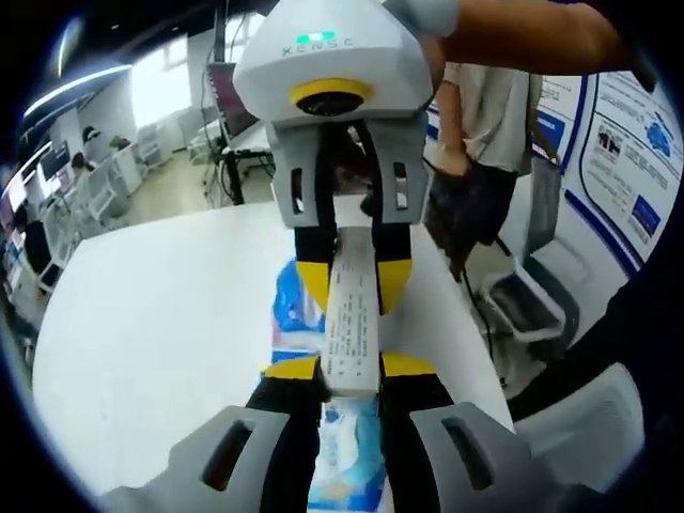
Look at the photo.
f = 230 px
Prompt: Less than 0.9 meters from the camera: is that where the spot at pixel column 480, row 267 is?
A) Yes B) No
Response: B

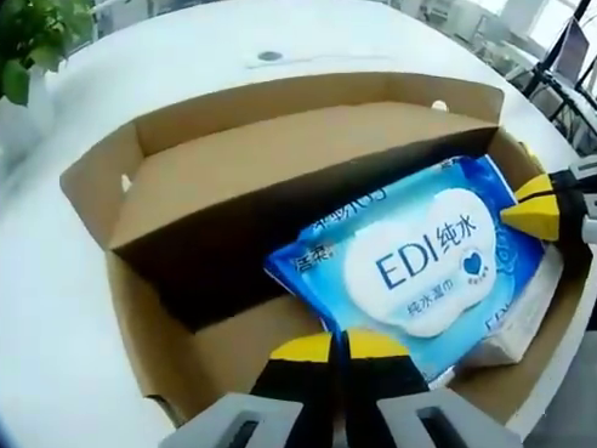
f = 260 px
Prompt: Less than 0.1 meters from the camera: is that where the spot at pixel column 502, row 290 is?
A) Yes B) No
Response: B

